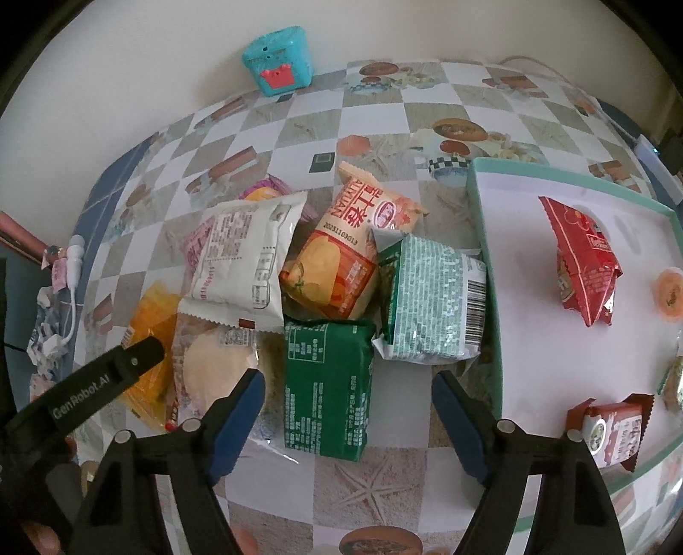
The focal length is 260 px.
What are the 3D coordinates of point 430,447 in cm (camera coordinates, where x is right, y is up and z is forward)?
(4.8, -8.4, 12.8)

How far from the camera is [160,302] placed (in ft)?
0.515

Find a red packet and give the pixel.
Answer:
(585, 261)

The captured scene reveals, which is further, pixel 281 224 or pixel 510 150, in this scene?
pixel 510 150

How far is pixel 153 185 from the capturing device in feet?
0.887

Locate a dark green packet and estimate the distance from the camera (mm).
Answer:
(327, 389), 121 mm

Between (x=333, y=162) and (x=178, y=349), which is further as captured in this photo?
(x=333, y=162)

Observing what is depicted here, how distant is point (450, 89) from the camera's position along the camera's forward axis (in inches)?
8.55

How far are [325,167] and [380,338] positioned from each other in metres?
0.159

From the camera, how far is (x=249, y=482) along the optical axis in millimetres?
138

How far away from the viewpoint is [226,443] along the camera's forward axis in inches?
2.66

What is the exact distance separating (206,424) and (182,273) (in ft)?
0.589

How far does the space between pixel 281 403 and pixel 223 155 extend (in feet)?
0.893

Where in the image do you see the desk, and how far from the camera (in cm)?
(372, 478), 12.8 cm

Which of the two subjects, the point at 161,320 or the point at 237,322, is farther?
the point at 161,320

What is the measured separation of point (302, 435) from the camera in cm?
12.1

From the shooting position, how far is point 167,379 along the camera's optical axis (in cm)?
15.6

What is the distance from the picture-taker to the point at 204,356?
0.417ft

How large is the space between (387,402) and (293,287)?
84mm

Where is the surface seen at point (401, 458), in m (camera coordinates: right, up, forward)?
(0.032, -0.091, 0.129)
